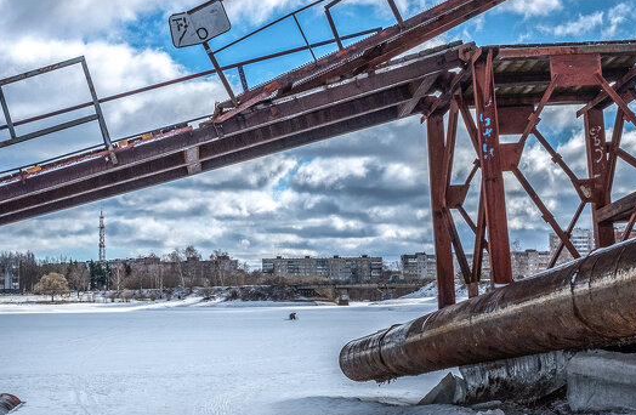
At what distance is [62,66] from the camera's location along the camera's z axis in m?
10.1

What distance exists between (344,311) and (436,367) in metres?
48.1

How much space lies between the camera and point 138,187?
1197cm

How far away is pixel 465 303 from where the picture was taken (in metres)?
10.6

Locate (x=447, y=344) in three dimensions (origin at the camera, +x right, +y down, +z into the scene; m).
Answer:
(1.60, 1.76, 10.65)

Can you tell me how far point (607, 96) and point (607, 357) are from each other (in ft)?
16.3

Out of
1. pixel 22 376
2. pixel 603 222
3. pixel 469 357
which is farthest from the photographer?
pixel 22 376

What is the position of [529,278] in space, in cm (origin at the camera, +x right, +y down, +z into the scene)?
(223, 79, 925)

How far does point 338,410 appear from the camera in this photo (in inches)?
485

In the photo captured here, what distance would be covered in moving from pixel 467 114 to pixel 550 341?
379 centimetres

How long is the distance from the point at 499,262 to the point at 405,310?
45.2m

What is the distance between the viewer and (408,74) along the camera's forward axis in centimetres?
1114

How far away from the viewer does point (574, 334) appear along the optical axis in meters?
8.44

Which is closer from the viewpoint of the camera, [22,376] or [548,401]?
[548,401]

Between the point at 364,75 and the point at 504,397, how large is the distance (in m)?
4.49

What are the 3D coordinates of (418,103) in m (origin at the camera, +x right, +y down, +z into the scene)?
(1.36, -1.46, 12.15)

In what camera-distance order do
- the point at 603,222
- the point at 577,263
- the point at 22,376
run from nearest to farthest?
the point at 577,263, the point at 603,222, the point at 22,376

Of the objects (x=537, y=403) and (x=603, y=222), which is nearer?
(x=537, y=403)

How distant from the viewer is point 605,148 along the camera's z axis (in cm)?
1320

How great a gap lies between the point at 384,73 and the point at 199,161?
107 inches

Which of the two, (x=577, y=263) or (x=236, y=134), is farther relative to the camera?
(x=236, y=134)

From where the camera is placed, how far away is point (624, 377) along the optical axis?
8.34 metres

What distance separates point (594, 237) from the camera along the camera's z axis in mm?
13034
